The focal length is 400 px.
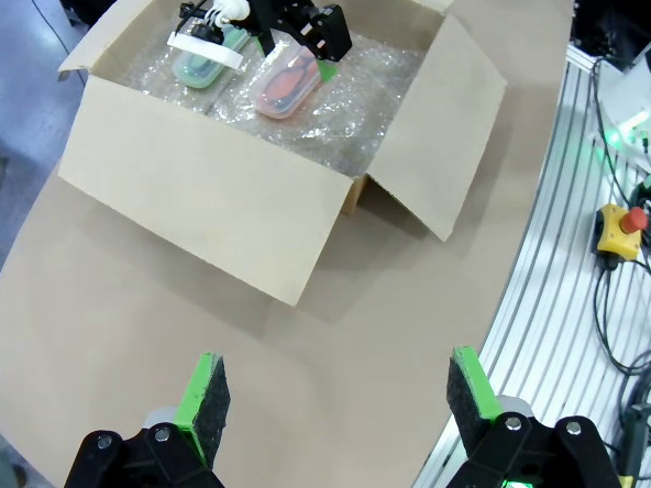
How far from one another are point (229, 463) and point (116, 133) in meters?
0.38

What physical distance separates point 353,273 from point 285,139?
0.18 meters

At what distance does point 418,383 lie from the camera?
0.40 meters

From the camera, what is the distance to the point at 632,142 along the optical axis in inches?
24.73

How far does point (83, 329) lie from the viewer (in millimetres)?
411

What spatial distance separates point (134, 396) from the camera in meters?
0.39

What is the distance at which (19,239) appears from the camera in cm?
43.8

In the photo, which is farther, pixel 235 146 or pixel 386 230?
pixel 386 230

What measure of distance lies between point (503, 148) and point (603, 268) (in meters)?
0.33

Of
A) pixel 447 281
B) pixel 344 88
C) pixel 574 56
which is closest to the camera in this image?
pixel 447 281

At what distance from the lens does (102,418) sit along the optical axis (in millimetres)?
386

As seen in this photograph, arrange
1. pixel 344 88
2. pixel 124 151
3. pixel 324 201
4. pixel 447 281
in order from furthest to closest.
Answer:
pixel 344 88 > pixel 447 281 > pixel 124 151 > pixel 324 201

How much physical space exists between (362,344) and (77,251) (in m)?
0.36

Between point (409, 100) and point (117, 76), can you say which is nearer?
point (409, 100)

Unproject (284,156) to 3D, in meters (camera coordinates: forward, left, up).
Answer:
(0.355, 0.038, 0.079)

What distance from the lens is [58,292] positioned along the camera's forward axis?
421 millimetres

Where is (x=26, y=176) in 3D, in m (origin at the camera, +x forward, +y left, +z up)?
(1.462, 1.381, 0.317)

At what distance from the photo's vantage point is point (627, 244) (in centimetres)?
53.3

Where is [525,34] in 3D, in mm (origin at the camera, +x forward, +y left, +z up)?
(527, -321, 341)

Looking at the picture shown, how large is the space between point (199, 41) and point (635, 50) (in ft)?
8.23

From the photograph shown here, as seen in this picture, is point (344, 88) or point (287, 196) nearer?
point (287, 196)

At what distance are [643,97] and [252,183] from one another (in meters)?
0.74

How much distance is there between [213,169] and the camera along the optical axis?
1.205 feet
